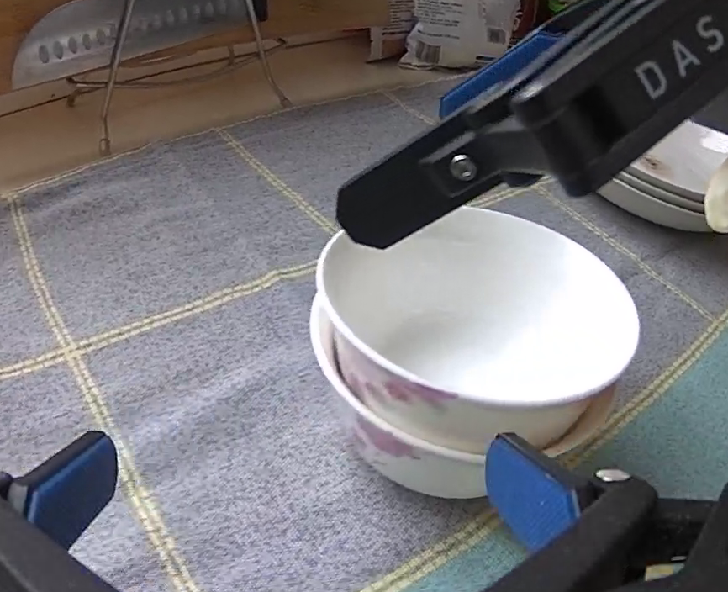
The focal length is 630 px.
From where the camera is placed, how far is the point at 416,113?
47.2 cm

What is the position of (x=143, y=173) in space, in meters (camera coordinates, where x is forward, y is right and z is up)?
(0.366, -0.136, 0.076)

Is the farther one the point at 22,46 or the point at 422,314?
the point at 22,46

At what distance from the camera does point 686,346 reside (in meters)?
0.299

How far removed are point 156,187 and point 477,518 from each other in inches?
10.15

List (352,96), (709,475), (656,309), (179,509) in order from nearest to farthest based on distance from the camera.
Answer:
(179,509)
(709,475)
(656,309)
(352,96)

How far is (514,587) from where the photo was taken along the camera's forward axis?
0.227 feet

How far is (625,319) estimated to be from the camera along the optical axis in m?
0.200

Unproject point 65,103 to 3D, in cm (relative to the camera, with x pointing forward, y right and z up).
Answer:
(44.1, -23.5, 15.5)

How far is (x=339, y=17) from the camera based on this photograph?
1.519ft

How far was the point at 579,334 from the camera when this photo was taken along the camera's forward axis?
0.745ft

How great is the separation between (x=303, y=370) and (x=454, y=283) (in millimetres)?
72

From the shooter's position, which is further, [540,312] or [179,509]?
[540,312]

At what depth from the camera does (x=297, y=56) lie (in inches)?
21.59

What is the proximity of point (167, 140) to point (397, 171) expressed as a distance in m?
0.297

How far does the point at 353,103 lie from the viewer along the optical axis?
47.2cm

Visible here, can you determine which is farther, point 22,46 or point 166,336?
point 22,46

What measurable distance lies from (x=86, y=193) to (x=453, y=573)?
0.945 ft

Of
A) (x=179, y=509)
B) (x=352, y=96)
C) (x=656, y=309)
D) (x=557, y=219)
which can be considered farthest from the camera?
(x=352, y=96)

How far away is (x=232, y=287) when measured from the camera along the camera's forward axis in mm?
296

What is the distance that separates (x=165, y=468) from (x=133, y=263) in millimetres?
124

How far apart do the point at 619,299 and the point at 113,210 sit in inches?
10.49

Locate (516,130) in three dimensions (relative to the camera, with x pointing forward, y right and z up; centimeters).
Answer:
(11.3, 2.9, 3.1)
